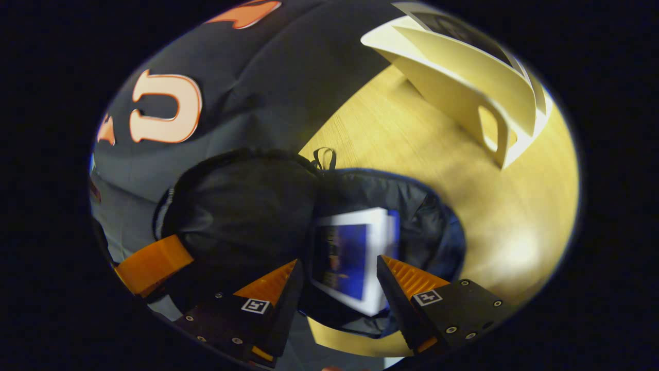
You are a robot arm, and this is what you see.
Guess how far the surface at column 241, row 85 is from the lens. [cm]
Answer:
I'd say 26.7 cm.
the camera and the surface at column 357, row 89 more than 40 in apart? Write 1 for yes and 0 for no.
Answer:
0
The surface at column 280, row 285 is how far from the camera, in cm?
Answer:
It's roughly 9.3 cm from the lens.
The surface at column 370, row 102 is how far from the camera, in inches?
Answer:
14.6 in, roughly.
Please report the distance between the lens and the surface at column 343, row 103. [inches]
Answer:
Its depth is about 17.6 in.
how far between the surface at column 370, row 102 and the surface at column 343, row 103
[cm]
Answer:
10.8 cm
